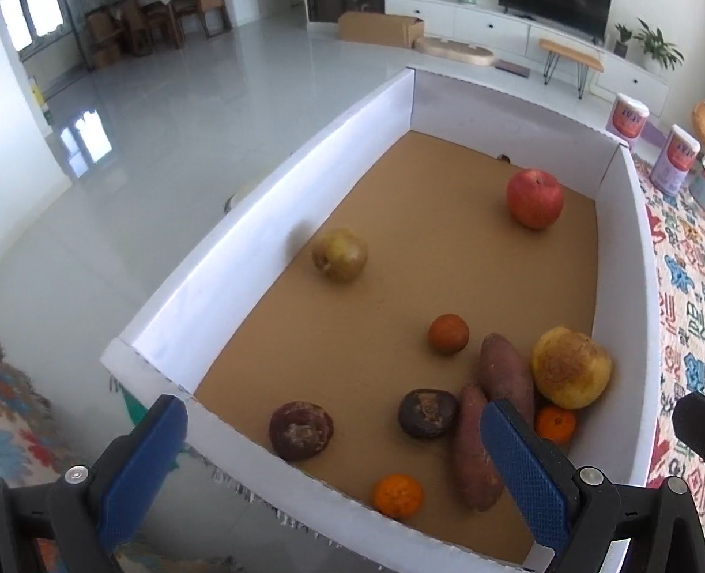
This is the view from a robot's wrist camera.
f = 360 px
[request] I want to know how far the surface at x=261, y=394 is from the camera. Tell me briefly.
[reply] About 25.6 centimetres from the camera.
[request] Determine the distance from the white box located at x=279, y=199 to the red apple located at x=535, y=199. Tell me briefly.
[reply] Around 25.3 centimetres.
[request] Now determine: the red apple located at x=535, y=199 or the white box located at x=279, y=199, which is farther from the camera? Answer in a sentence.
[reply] The red apple is the farther one.
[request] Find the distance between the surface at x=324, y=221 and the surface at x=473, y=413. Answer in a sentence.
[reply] It comes to 23.4 centimetres.
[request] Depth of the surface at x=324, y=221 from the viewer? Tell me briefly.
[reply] Looks like 35.9 centimetres.
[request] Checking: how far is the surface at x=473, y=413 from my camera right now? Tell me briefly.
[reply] Approximately 21.8 centimetres.
